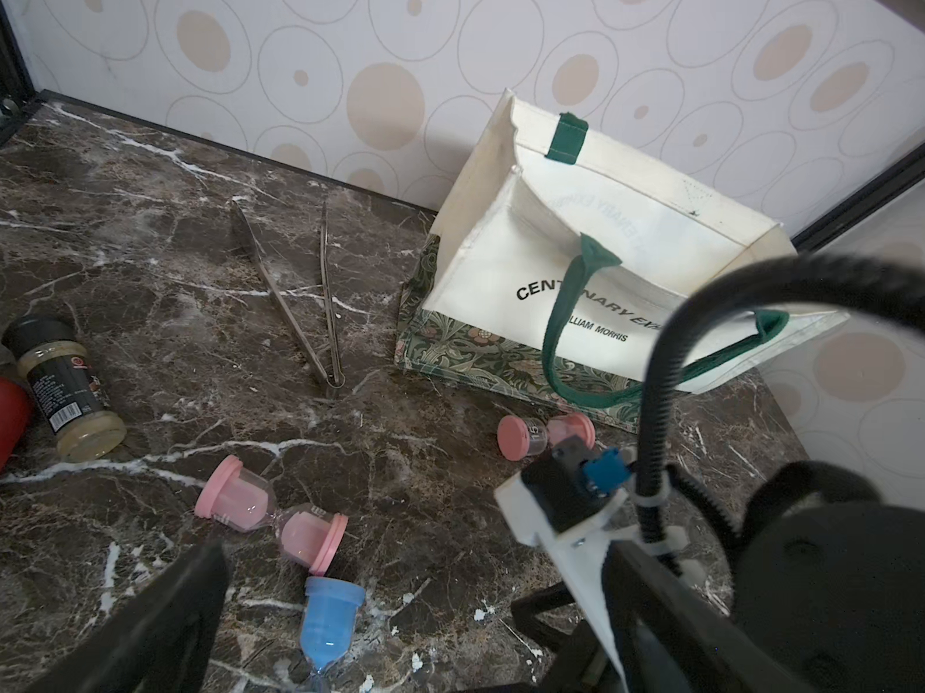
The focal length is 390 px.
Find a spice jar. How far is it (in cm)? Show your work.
Position in the image: (53, 366)
Edges: (28, 315), (100, 455)
Apparent size = √((100 - 28)² + (455 - 315)²) = 157 px
Physical size ≈ 11.3 cm
Depth = focal length × physical size / apparent size = 390 × 11.3 / 157 = 28.1 cm
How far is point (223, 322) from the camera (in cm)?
38.6
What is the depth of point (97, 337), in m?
0.338
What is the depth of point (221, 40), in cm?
46.3
